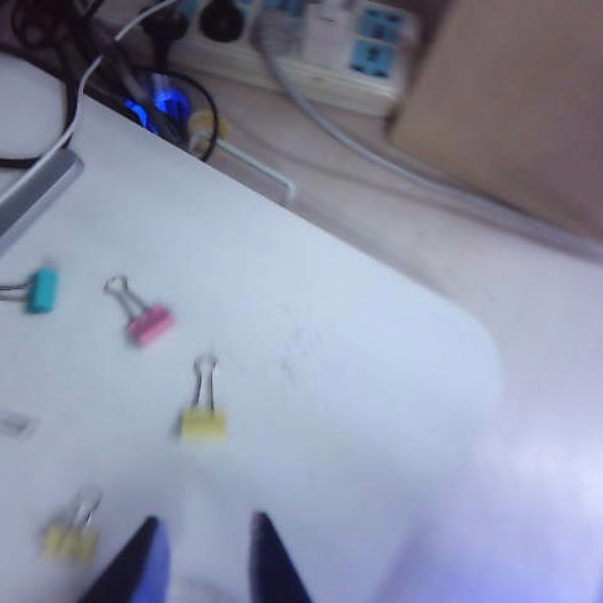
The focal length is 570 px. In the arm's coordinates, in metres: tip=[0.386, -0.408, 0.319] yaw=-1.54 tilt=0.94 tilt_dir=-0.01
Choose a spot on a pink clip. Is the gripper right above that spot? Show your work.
Pink clip: pixel (151, 320)
Spot straight below the gripper: (224, 557)
Error right in the picture: about -0.050 m
Error up in the picture: about 0.129 m
Picture right, in the arm's axes = (cos(yaw), sin(yaw)) = (cos(-1.54), sin(-1.54)) = (0.031, -1.000)
Picture up, in the arm's axes = (-sin(yaw), cos(yaw)) = (1.000, 0.031)
Move = error right * picture right + error up * picture up = -0.050 * (0.031, -1.000) + 0.129 * (1.000, 0.031) = (0.127, 0.054) m
Target = tip + move = (0.386, -0.408) + (0.127, 0.054) = (0.513, -0.354) m
Distance to move = sqrt(0.127^2 + 0.054^2) = 0.138 m
Lined up (within 0.02 m)? 0.138 >= 0.02, so no
